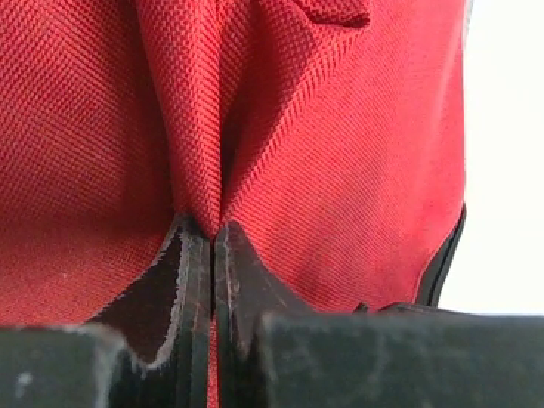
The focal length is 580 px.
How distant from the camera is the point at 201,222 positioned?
0.447 ft

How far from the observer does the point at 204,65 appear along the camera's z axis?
0.127 meters

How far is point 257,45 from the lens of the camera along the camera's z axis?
0.149 metres

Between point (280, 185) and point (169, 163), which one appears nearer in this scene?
point (169, 163)

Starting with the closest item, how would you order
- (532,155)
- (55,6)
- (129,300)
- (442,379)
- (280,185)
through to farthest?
(442,379)
(129,300)
(55,6)
(280,185)
(532,155)

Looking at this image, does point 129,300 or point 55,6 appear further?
point 55,6

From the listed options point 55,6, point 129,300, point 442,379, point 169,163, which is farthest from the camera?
point 169,163

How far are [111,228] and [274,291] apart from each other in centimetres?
6.2

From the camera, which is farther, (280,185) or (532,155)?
(532,155)

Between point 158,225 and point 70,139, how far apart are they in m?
0.034

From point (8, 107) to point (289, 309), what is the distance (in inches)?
2.93

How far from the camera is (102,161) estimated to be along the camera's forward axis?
0.438 ft

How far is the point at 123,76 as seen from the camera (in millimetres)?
129

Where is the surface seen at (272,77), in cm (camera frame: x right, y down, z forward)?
(0.0, -3.3, 14.9)

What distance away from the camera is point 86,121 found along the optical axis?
5.03 inches

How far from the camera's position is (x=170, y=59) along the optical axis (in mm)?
122

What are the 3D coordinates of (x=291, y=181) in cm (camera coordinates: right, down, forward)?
(0.5, -0.7, 16.5)

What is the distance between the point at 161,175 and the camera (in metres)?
0.143

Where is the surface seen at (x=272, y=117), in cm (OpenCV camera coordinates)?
(0.0, -2.2, 14.7)

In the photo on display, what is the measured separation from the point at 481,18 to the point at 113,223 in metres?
0.684

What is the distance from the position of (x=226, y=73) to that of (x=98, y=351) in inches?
4.80

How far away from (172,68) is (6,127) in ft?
0.124

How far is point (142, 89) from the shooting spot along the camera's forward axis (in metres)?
0.132
